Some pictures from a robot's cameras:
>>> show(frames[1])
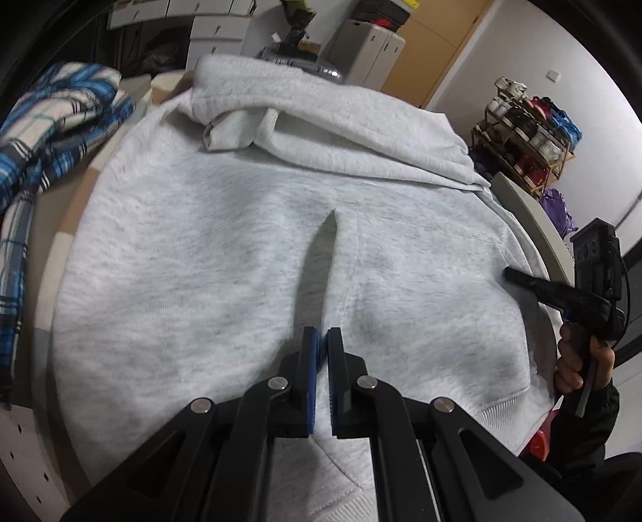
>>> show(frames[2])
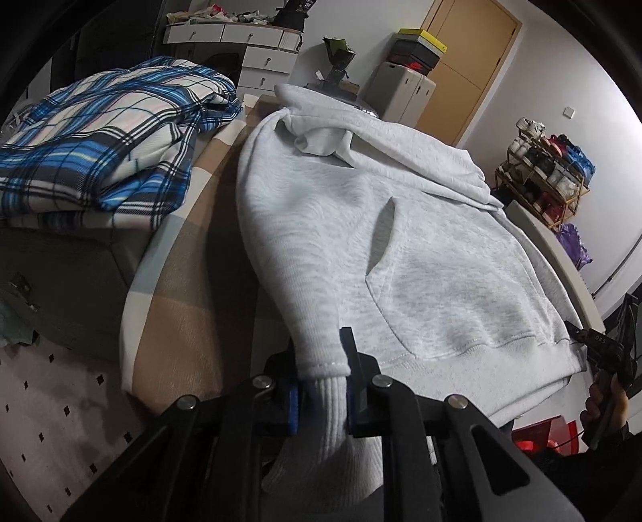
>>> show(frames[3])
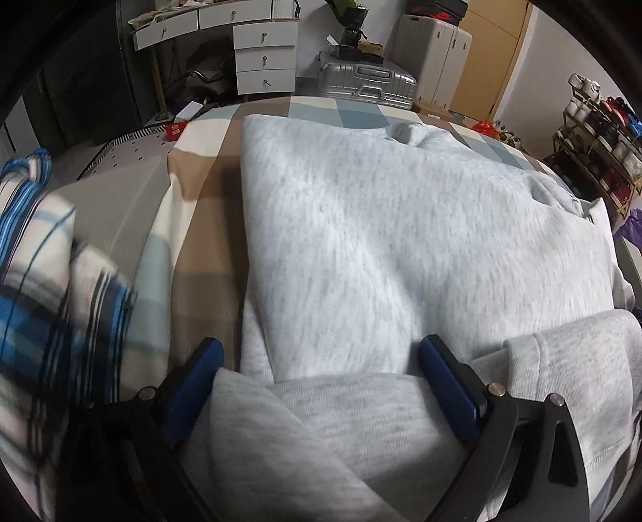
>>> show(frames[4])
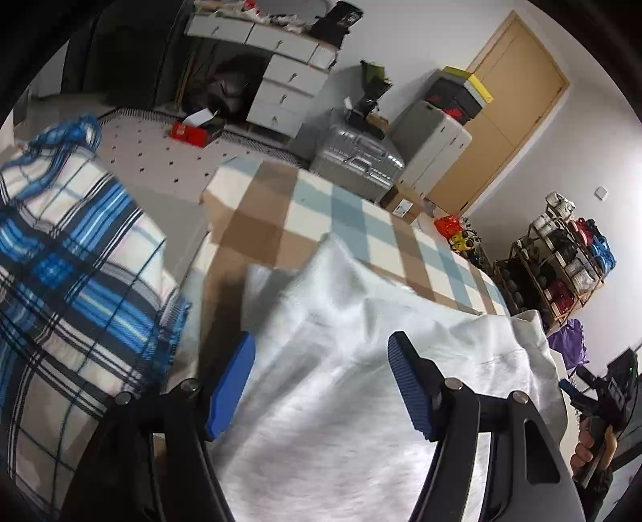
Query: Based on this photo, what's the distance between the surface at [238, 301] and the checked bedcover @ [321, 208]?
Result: It's about 20.1cm.
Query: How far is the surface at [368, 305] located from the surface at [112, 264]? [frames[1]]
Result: Best guess: 15.8cm.
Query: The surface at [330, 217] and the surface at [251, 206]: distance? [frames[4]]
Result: ~11.6cm
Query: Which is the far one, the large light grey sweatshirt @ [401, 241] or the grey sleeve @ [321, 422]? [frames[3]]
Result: The large light grey sweatshirt.
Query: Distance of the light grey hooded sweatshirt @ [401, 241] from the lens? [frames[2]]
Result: Estimated at 20.4cm.
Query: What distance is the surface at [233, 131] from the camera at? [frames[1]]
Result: It's roughly 19.8cm from the lens.
